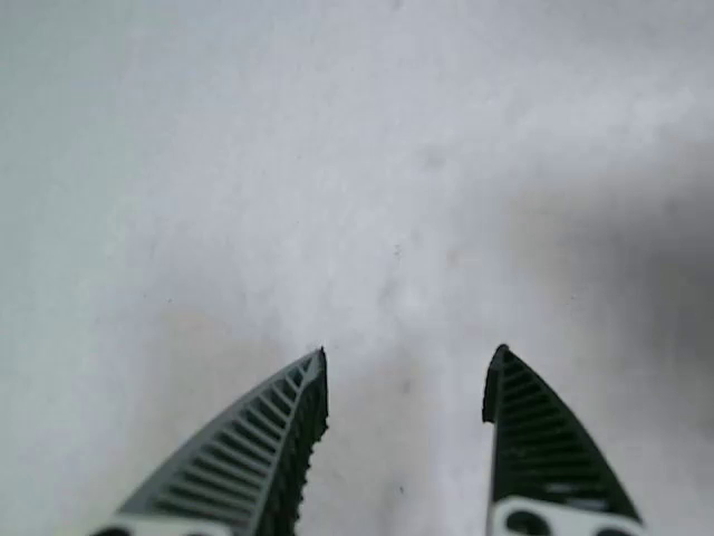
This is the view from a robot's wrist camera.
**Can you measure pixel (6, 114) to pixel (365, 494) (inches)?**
~11.4 in

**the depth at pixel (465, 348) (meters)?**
~0.170 m

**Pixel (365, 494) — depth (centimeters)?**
~16.4 cm

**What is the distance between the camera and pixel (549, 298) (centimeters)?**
~16.6 cm

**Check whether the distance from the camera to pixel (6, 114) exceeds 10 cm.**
yes

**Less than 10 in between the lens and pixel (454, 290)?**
yes

